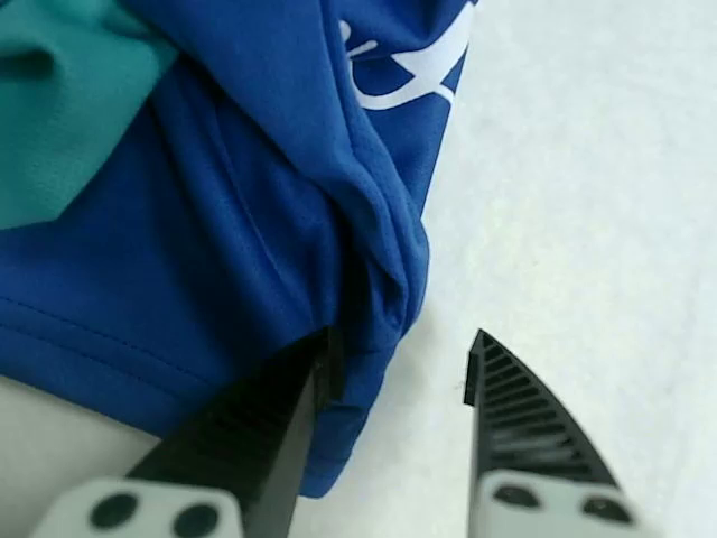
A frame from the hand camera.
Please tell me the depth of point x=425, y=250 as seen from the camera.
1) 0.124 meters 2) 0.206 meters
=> 1
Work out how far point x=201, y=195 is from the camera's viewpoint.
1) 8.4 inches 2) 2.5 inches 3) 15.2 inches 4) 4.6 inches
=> 4
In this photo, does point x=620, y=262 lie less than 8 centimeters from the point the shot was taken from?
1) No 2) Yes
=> 1
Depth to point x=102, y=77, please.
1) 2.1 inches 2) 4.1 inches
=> 2
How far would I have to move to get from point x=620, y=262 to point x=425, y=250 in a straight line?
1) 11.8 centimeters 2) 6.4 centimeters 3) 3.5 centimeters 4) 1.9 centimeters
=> 2
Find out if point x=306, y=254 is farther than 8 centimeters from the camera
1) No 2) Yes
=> 2
